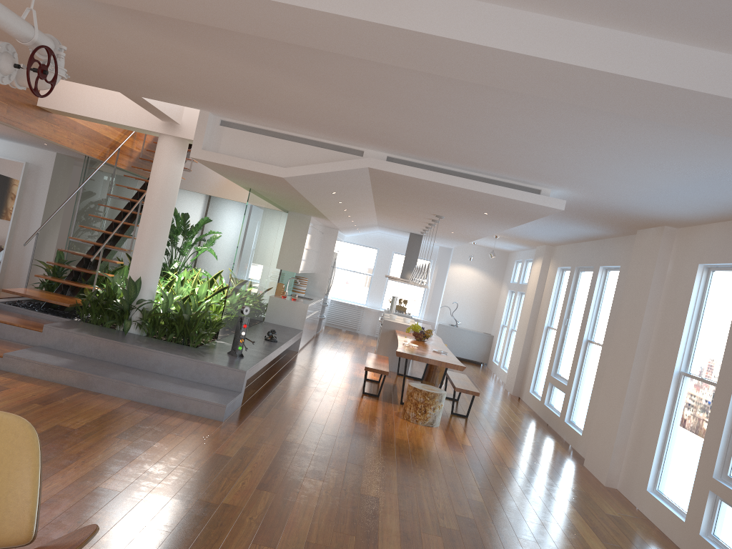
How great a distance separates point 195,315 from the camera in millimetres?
6958

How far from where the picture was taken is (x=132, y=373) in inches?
239

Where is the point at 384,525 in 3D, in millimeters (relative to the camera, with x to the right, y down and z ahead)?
(125, 1659, 4198)

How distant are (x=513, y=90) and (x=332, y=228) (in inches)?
402

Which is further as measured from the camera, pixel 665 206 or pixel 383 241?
pixel 383 241

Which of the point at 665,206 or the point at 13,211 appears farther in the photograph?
the point at 13,211

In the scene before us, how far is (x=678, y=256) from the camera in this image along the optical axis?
6.22 m

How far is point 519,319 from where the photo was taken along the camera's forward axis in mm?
12469

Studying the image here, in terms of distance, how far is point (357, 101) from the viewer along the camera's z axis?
4243 millimetres

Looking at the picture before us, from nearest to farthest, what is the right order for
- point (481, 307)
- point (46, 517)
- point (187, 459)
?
1. point (46, 517)
2. point (187, 459)
3. point (481, 307)

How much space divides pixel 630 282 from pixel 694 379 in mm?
1634

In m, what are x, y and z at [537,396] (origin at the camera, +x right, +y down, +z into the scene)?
(2.76, 1.96, 10.20)

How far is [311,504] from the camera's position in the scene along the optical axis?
4.27 m

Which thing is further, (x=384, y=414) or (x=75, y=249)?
(x=75, y=249)

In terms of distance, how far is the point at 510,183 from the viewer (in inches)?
231

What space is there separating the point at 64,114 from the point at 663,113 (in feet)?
21.2

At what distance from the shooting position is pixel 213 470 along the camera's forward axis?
448 centimetres

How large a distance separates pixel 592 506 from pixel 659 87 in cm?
424

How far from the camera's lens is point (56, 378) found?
18.8ft

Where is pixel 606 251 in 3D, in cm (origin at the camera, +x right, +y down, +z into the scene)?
(316, -31, 833)

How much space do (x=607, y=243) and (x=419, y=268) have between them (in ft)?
10.7

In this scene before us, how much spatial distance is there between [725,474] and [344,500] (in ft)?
9.43

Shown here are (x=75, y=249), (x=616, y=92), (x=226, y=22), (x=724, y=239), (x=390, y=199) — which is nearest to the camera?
(x=616, y=92)
